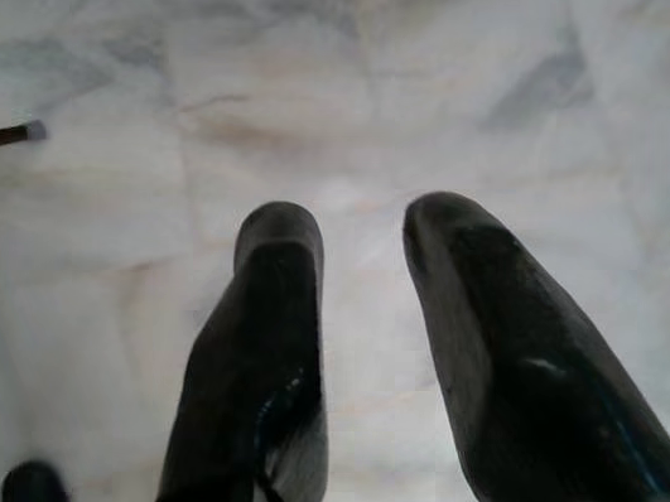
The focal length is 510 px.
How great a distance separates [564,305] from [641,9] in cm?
96.5

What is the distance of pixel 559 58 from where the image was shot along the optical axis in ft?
2.618

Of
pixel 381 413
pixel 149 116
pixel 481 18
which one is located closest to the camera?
pixel 381 413

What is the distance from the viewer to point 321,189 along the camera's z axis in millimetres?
680

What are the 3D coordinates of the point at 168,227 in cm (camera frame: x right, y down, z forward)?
(-21.6, -3.1, 65.9)

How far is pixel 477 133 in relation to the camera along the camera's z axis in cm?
74.3

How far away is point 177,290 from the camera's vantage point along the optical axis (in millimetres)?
642

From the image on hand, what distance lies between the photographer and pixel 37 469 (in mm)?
592

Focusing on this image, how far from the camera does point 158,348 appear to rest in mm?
628

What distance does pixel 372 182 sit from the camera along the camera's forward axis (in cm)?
68.9

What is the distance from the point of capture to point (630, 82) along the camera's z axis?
0.802 m

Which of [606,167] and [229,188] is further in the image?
[606,167]

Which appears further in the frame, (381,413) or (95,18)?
(95,18)

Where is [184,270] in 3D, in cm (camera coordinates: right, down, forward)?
(-19.1, 2.5, 64.8)

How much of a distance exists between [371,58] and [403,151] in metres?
0.159

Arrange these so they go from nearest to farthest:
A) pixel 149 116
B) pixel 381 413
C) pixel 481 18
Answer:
1. pixel 381 413
2. pixel 149 116
3. pixel 481 18

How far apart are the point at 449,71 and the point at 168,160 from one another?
43.2 cm

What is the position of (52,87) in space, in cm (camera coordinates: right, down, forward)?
(-40.7, -23.6, 71.7)

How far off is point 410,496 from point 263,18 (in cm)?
68.5

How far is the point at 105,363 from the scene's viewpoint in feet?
2.045

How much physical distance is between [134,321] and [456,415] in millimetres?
619

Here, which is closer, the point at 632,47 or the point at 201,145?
the point at 201,145

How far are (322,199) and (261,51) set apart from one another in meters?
0.253
